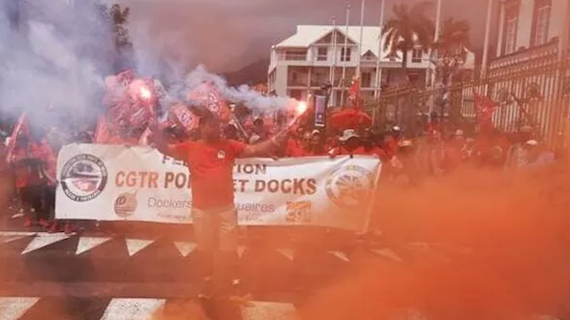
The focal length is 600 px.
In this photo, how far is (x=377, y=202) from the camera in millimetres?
10920

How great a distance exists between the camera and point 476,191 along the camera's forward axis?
10.9 m

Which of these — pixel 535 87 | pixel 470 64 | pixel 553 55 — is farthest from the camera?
pixel 470 64

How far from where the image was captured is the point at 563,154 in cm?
1116

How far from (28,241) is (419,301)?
599cm

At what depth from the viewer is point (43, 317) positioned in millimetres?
5540

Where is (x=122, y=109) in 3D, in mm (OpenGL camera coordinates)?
(-3827, 1183, -13599)

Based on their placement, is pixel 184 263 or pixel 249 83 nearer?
pixel 184 263

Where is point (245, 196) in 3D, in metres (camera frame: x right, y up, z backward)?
(-0.70, -0.61, -9.91)

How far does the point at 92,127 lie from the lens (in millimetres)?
14522

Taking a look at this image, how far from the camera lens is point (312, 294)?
6827 mm

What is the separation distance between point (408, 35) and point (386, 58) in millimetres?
10670

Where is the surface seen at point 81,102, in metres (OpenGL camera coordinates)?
(-5.13, 1.44, -14.46)

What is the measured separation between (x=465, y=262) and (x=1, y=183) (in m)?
8.06

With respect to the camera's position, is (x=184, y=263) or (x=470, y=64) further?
(x=470, y=64)

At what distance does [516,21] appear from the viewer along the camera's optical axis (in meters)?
28.5

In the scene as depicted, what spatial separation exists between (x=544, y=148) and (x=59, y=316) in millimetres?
8889

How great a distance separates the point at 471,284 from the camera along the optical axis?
753cm

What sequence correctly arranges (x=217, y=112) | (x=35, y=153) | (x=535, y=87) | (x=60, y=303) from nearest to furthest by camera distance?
1. (x=60, y=303)
2. (x=217, y=112)
3. (x=35, y=153)
4. (x=535, y=87)

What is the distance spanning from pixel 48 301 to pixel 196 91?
10.5 metres

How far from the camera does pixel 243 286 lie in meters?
7.06

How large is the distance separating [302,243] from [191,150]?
355cm

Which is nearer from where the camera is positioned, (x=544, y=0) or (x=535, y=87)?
(x=535, y=87)
